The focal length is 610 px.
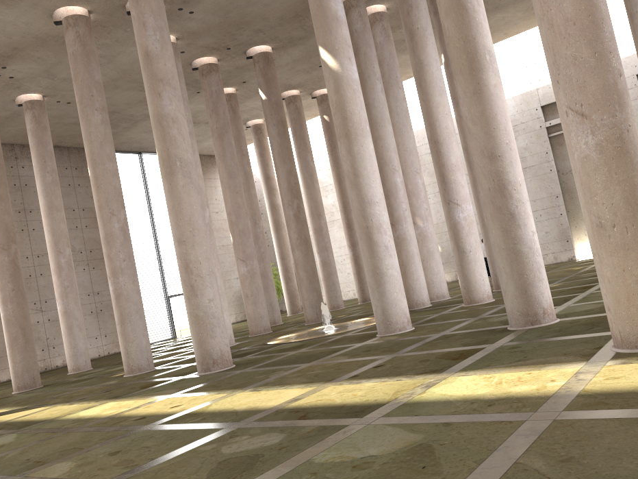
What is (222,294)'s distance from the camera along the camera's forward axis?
19.9m

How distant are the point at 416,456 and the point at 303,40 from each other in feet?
67.1

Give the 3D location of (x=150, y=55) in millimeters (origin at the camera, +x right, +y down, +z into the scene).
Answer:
(-3846, -4199, 13868)

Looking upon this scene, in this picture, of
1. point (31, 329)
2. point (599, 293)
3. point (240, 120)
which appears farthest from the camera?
point (240, 120)

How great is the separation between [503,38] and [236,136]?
12.8 metres

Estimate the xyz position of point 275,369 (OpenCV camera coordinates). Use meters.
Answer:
(-0.84, 2.51, 11.82)

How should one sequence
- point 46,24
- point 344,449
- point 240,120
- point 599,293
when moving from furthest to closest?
point 240,120, point 46,24, point 599,293, point 344,449

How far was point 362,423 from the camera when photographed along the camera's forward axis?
6205 mm

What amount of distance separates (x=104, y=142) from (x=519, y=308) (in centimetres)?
1232

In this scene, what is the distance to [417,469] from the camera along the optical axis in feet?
14.8

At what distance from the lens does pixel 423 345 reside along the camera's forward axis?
35.7 feet

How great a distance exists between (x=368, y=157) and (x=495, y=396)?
840 cm

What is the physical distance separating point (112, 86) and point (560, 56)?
2021 cm

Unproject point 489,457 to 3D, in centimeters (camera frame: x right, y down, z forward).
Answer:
(125, 159, 442)

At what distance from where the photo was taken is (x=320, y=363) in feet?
37.0

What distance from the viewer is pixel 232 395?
32.0ft

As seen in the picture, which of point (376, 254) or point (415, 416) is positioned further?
point (376, 254)

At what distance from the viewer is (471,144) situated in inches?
422

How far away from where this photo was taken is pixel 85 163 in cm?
3100

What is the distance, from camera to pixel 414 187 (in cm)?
2079

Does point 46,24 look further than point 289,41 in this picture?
No

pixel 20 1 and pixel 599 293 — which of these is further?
pixel 20 1

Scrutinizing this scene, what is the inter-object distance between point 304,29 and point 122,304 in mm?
11817
